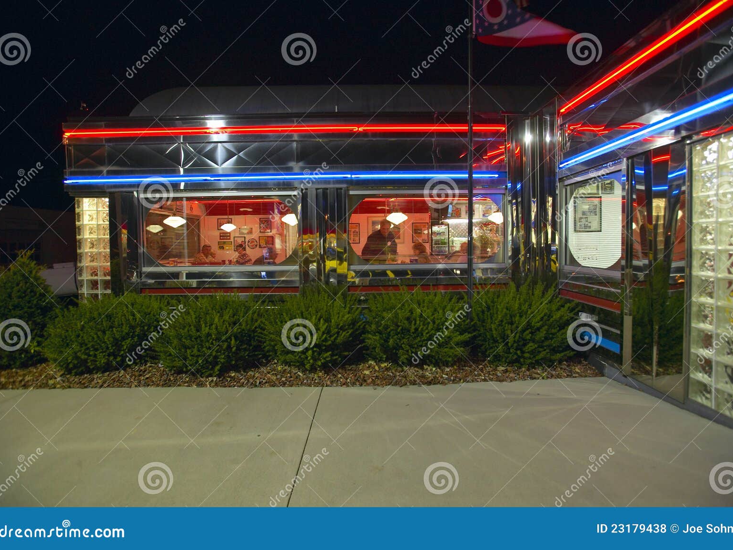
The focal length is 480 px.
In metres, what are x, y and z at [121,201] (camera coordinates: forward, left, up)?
(6.81, 3.43, 1.03)

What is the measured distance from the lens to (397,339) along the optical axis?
534 centimetres

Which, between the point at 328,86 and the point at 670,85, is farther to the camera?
the point at 328,86

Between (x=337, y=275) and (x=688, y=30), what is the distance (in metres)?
4.56

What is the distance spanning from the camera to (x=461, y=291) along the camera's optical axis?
6.72 metres

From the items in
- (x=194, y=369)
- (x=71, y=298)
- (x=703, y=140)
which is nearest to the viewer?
(x=703, y=140)

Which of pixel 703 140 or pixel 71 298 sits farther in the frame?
pixel 71 298

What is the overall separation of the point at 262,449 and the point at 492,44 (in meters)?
5.38

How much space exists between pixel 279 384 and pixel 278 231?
263cm

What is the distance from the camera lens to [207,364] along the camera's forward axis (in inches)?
207

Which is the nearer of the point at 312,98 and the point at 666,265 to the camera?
the point at 666,265

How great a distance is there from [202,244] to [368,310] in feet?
9.64

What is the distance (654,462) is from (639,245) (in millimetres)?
2207

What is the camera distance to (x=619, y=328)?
5.12 meters

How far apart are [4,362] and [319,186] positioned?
14.2 feet

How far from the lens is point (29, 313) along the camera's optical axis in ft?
19.2

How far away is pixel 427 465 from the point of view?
130 inches

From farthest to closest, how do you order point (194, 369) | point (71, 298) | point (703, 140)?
point (71, 298)
point (194, 369)
point (703, 140)

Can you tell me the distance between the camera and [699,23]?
12.7 feet

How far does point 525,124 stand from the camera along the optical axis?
668 centimetres

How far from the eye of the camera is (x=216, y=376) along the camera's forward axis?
528cm

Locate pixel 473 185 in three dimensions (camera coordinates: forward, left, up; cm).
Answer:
(661, -146, 123)

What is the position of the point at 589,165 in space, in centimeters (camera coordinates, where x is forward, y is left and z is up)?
(559, -258, 127)
